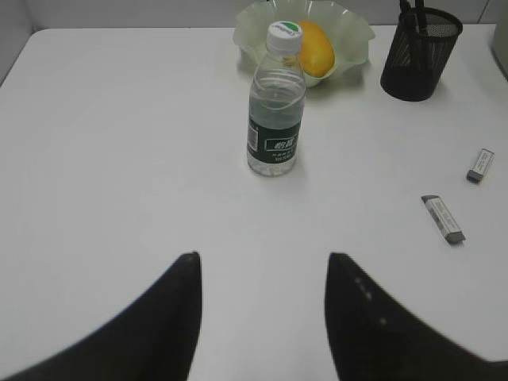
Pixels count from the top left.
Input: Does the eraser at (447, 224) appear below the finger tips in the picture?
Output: no
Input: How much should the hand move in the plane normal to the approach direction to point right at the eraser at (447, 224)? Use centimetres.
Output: right 19.9 cm, then down 12.0 cm
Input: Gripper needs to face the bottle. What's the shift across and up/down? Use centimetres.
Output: right 1.9 cm, then up 1.9 cm
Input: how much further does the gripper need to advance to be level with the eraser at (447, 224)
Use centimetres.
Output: 27.1 cm
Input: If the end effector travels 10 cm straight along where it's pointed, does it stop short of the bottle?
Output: yes
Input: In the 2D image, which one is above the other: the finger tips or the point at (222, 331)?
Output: the finger tips
